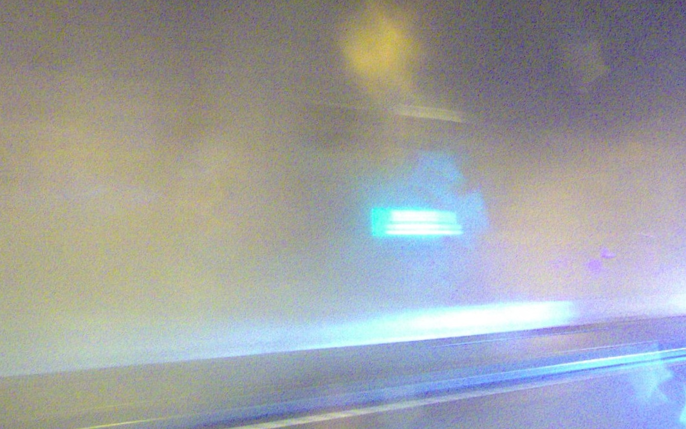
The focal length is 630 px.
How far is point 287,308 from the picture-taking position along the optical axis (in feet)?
21.6

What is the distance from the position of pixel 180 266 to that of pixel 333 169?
1904 millimetres

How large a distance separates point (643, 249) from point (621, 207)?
81cm

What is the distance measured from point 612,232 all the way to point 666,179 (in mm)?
1564

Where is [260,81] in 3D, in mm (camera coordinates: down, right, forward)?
(-1294, -818, 6511)

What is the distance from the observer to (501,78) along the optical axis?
309 inches

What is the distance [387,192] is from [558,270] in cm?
282

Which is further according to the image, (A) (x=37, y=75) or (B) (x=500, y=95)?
(B) (x=500, y=95)

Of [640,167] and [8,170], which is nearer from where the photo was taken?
[8,170]

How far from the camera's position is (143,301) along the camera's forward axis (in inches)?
237

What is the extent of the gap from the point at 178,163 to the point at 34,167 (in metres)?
1.21

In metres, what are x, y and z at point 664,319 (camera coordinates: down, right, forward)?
(1.48, 4.71, 8.95)

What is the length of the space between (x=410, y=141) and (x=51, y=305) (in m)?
4.07

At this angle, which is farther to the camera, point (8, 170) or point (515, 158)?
point (515, 158)

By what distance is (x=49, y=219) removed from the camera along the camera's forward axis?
5711 millimetres

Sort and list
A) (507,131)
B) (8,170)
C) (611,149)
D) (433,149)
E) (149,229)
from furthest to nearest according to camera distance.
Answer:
1. (611,149)
2. (507,131)
3. (433,149)
4. (149,229)
5. (8,170)

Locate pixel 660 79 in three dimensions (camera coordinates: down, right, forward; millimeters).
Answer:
(-1946, 4770, 9214)

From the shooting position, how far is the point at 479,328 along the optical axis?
764 centimetres

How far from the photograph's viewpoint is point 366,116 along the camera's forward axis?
713cm

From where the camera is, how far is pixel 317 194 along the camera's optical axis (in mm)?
6898

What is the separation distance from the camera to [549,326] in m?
8.06

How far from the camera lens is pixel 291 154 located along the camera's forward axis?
6.75 metres

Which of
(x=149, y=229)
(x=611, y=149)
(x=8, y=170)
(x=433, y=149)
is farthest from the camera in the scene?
(x=611, y=149)
